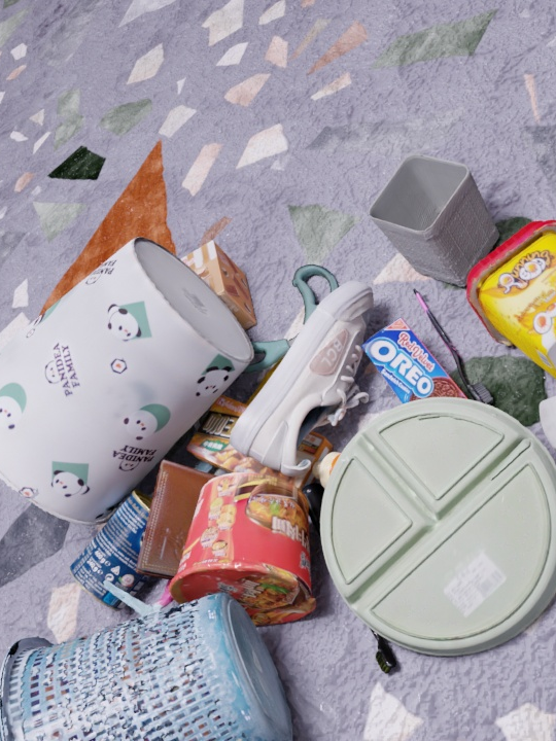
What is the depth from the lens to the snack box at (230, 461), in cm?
103.0
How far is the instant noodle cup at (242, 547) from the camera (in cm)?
91.6
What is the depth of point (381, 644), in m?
0.897
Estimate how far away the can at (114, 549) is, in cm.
102.8
